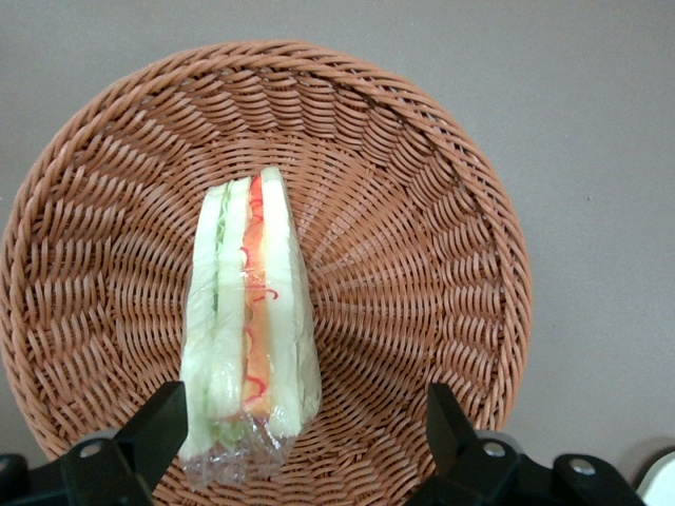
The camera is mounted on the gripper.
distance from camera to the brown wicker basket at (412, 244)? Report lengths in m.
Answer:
It's about 0.262 m away.
